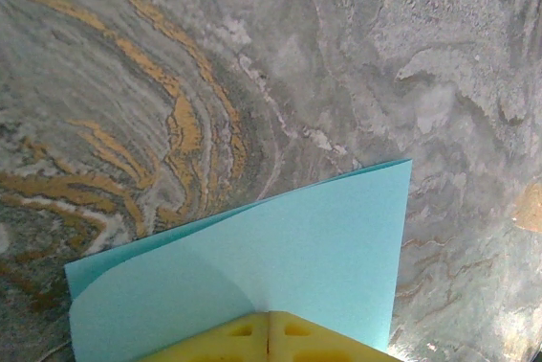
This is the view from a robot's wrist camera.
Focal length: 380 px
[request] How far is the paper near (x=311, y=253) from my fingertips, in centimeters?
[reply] Around 2.3 cm to the paper near (x=311, y=253).
